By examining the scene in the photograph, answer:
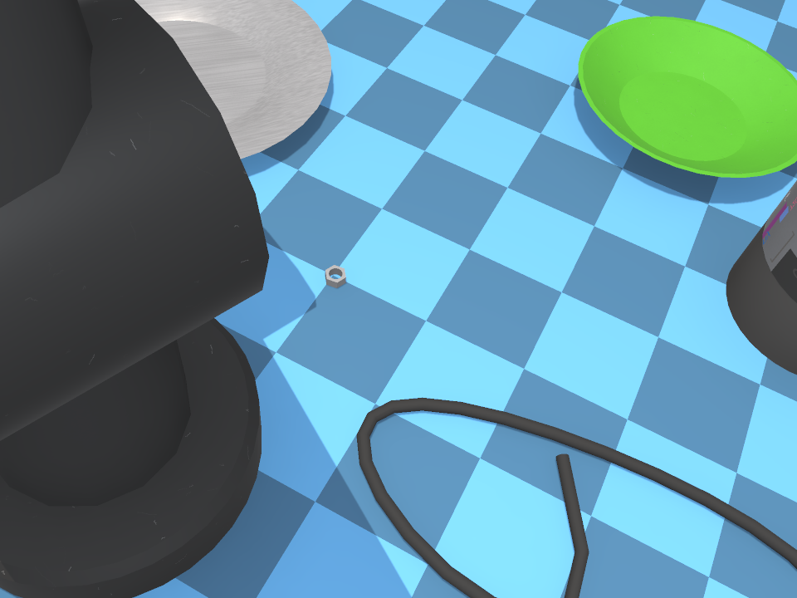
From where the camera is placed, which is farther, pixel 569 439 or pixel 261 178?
pixel 261 178

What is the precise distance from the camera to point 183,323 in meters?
0.213

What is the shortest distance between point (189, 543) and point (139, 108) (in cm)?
16.6

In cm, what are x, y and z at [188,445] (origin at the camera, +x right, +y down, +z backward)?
(-8.0, 5.6, -29.5)

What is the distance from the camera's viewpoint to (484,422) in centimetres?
35.3

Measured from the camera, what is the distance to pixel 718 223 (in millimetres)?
441

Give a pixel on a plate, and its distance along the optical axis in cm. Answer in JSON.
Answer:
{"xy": [692, 95], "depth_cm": 49.8}

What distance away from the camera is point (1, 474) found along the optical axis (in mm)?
269

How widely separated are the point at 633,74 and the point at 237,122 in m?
0.256

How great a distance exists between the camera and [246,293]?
0.226 meters

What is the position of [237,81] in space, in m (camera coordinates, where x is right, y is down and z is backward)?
(-0.095, -0.129, -0.460)

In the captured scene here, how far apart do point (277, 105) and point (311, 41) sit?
0.058 metres

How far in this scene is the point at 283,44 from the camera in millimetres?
475

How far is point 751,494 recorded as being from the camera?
347 mm

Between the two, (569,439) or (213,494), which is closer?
(213,494)

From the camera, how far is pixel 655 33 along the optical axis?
510 mm

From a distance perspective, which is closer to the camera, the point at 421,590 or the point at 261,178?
the point at 421,590

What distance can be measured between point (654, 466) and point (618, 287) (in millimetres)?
99
